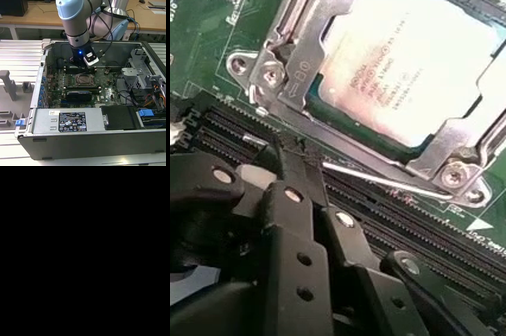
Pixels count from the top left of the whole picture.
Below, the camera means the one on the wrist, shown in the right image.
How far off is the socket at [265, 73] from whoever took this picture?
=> 15.7cm
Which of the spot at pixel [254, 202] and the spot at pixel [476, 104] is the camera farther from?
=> the spot at pixel [476, 104]
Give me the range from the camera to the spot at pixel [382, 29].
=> 14.4cm
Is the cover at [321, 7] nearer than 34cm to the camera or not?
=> yes
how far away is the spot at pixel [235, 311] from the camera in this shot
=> 7.8cm
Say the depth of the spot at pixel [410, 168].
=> 16.5cm
